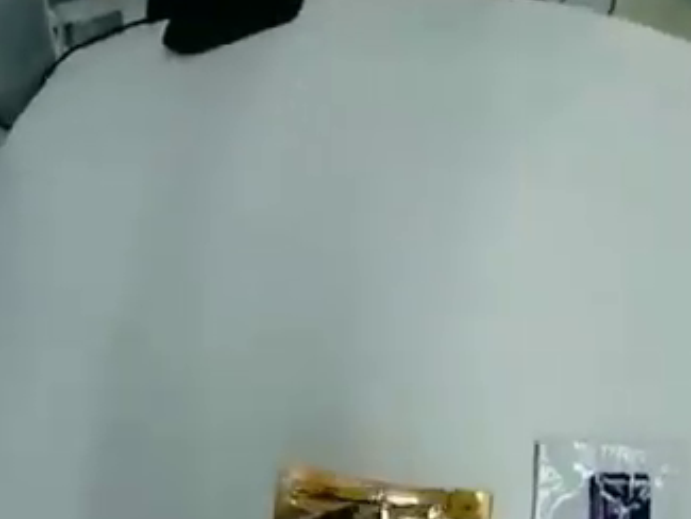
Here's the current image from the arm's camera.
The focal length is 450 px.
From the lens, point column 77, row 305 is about 0.170 metres away.
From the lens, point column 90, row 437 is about 0.137 metres away.
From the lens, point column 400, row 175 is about 0.186 metres away.
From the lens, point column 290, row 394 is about 0.139 metres away.
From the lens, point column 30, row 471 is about 0.132 metres away.
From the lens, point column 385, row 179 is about 0.186 metres away.
